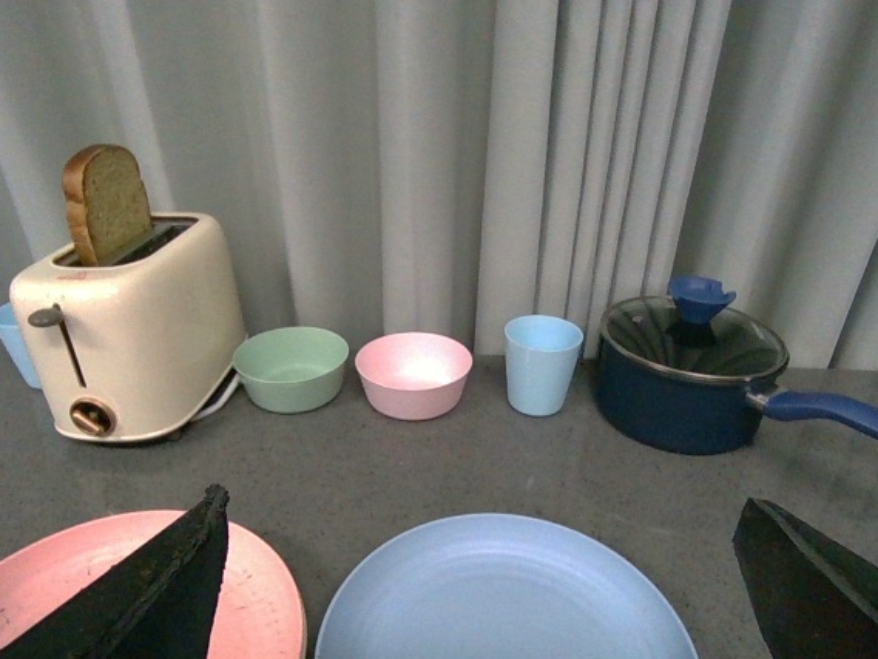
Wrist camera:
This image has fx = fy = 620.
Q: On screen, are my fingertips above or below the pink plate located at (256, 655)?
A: above
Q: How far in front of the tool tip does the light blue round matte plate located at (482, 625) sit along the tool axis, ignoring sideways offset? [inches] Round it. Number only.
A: 8
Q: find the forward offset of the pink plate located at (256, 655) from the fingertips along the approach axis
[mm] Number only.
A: 163
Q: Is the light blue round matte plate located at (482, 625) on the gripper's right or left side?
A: right
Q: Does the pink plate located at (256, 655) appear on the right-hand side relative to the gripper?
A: no
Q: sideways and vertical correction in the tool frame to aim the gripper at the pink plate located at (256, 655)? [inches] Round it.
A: 4 to the left / 10 down
